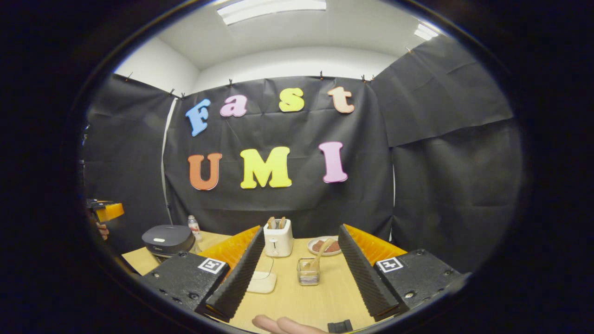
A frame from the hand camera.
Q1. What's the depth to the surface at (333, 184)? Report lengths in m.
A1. I'd estimate 0.955 metres.

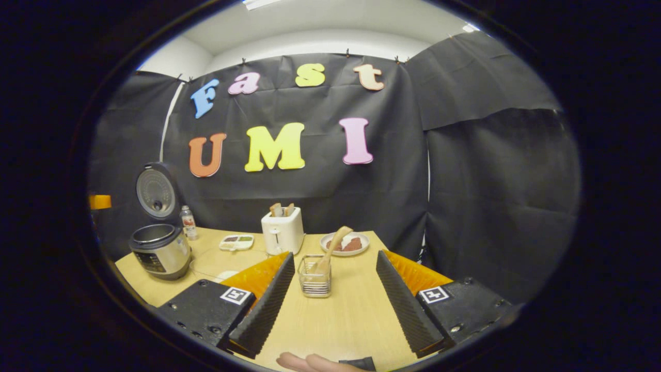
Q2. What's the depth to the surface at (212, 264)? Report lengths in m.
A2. I'd estimate 0.413 metres.

